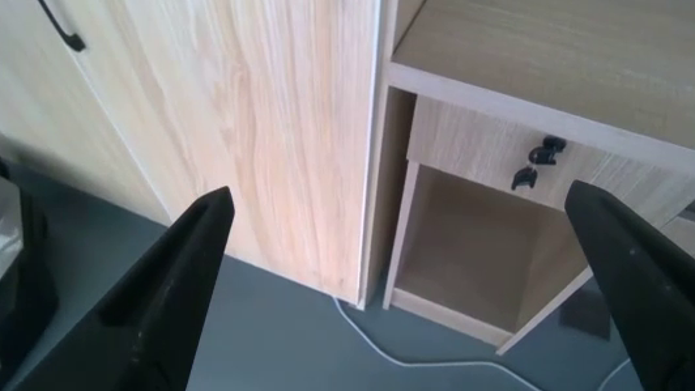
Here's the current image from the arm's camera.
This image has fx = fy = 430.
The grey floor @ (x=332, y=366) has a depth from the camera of 86.9 cm.
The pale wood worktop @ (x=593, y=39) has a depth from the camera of 41.1 cm.
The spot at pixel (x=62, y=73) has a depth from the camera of 58.9 cm.
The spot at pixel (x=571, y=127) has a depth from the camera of 35.6 cm.
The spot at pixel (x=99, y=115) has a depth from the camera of 63.5 cm.
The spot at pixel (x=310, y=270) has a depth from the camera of 78.1 cm.
